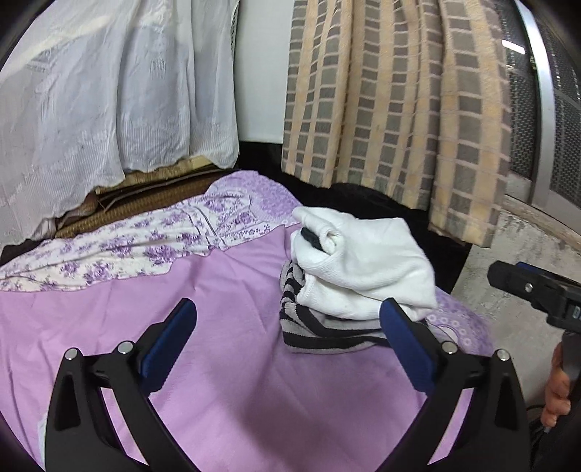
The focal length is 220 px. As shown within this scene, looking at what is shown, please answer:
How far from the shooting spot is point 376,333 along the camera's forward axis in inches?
9.37

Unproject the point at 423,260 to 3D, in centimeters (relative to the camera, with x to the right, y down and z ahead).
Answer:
(16.3, 2.6, 23.3)

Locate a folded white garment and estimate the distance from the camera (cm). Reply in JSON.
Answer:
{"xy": [363, 265], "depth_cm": 24.8}

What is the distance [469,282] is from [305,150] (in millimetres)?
586

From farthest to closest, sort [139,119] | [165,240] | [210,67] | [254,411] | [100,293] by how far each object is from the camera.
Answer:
1. [210,67]
2. [139,119]
3. [165,240]
4. [100,293]
5. [254,411]

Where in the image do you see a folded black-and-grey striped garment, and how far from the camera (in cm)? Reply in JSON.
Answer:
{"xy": [320, 332], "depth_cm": 23.9}

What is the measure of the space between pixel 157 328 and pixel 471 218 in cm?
43.0

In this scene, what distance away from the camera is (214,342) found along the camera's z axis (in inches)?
9.88

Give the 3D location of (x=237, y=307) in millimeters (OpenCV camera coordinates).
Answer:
(-73, 99, 307)

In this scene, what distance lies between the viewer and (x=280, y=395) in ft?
0.64

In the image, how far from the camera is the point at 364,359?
235mm

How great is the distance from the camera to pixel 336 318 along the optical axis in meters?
0.23

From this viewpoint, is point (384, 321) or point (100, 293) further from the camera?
point (100, 293)

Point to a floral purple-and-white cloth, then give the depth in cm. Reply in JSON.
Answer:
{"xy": [145, 240], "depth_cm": 39.9}

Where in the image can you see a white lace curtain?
(109, 91)

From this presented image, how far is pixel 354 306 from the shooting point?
224 millimetres

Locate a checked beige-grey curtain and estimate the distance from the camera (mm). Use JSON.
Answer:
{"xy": [399, 91], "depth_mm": 428}

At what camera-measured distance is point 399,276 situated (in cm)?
22.4

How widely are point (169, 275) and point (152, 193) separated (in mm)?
417

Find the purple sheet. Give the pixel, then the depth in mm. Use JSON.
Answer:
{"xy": [225, 363], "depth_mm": 226}

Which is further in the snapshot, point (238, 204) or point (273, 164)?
point (273, 164)

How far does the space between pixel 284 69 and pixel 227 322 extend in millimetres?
805

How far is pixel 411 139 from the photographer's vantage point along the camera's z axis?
0.41 m
